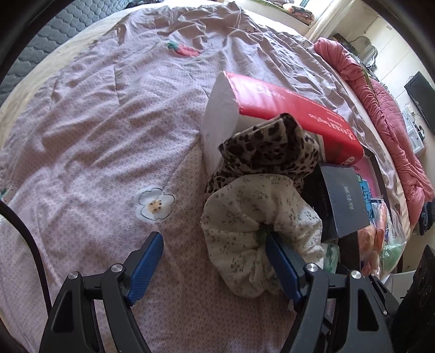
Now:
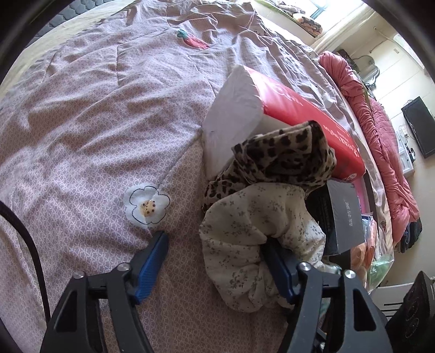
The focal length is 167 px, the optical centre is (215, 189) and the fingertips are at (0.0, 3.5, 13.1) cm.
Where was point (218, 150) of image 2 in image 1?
[213, 151]
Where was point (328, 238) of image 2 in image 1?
[328, 222]
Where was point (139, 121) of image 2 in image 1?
[142, 134]
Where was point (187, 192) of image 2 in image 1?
[190, 190]
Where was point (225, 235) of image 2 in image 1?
[223, 224]
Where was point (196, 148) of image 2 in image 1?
[195, 151]
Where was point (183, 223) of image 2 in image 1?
[189, 218]
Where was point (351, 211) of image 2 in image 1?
[351, 194]
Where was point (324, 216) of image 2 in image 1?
[321, 202]
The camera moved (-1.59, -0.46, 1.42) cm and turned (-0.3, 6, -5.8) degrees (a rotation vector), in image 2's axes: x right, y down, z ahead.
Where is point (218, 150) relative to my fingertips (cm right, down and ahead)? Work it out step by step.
Same point in image 1: (213, 151)
Lens distortion: small
With the camera's turn undone = (213, 151) rotated by (0.3, -6, 5.8) degrees = (199, 149)
Shift in x = 199 - 218 = -19 px
Pixels from centre = 199 - 215 = -16 px
Depth = (focal length × move right - pixels from centre × move ahead) / shift = (167 × (-1.59) - (-16) × 1.42) / (-19) = (-265.53 - (-22.72)) / (-19) = -242.81 / (-19) = 12.8 cm
Right of the camera = (x - centre x) × depth / focal length = (218 - 215) × 12.8 / 167 = 0.2 cm
Down from the camera = (y - centre y) × depth / focal length = (150 - 189) × 12.8 / 167 = -3.0 cm
From the fingertips = (right, down, depth) - fingertips = (0.2, -3.0, 12.8) - (0.0, 3.5, 13.1) = (0.2, -6.5, -0.3) cm
Would closing now pinch that exact spot? no
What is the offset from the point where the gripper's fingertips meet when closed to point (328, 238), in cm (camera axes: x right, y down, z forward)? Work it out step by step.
Same point in image 1: (328, 222)
Lens distortion: too large to triangulate
Depth by eye ≈ 11.7 cm
Right of the camera ≈ 9.8 cm
Down from the camera ≈ 4.2 cm
From the fingertips = (right, down, depth) - fingertips = (9.8, 4.2, 11.7) - (0.0, 3.5, 13.1) = (9.8, 0.7, -1.4) cm
Would closing now pinch that exact spot? no
